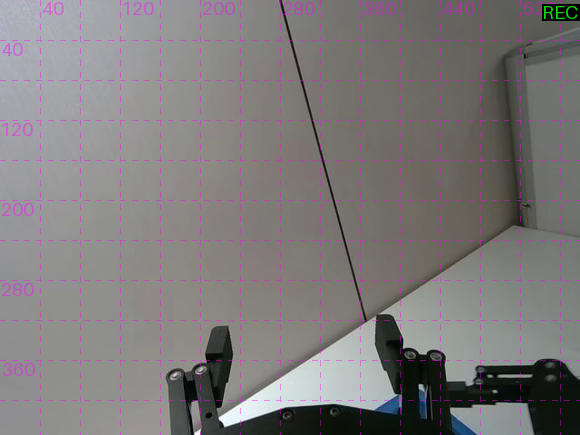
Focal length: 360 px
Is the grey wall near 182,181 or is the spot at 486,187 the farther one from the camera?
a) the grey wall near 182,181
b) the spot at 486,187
b) the spot at 486,187
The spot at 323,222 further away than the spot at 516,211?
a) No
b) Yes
a) No
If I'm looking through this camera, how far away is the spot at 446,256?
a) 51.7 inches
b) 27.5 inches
b) 27.5 inches
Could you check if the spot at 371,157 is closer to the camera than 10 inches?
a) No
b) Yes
a) No
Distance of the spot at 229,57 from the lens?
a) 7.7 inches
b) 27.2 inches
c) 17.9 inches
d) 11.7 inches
c) 17.9 inches
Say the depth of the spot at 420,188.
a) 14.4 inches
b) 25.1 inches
b) 25.1 inches
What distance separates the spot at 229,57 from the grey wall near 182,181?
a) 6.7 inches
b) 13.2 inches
a) 6.7 inches
